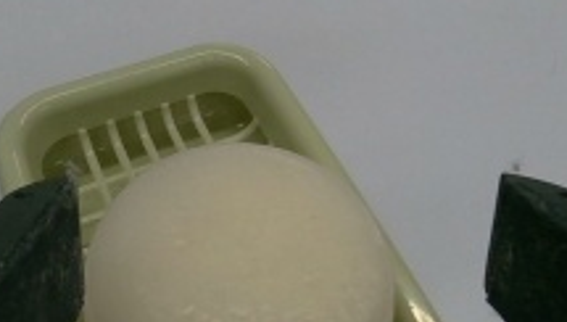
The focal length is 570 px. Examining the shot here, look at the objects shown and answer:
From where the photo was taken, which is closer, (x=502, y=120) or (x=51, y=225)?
(x=51, y=225)

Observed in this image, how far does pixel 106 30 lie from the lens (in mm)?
217

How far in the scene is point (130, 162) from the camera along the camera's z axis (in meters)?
0.167

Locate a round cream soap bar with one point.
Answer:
[238,296]

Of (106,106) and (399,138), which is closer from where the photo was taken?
(106,106)

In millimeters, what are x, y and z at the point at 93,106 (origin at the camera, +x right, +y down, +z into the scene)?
(-55, -16, 162)

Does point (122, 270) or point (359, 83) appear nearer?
point (122, 270)

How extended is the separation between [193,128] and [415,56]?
0.098 metres

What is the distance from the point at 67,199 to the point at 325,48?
154 mm

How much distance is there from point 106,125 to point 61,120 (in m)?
0.014

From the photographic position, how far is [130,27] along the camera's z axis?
21.9cm

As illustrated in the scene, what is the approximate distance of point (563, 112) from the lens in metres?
0.220

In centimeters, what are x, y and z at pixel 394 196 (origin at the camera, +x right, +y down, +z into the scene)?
(3.5, 1.2, 19.0)

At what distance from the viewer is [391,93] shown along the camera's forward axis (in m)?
0.215

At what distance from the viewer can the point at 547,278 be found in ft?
0.283

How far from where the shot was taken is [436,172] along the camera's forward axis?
0.197 m

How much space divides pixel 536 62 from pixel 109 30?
0.544ft

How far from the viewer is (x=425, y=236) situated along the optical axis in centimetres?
18.3
